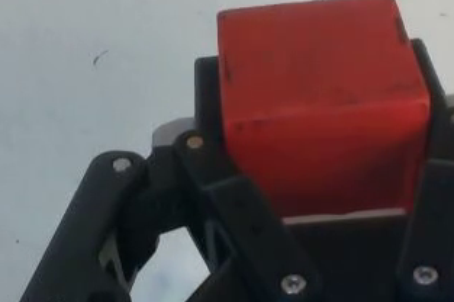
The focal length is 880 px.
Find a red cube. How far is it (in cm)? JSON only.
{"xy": [319, 89], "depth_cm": 18.1}
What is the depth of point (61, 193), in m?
0.70
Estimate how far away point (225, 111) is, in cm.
18.0
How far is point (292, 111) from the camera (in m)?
0.18
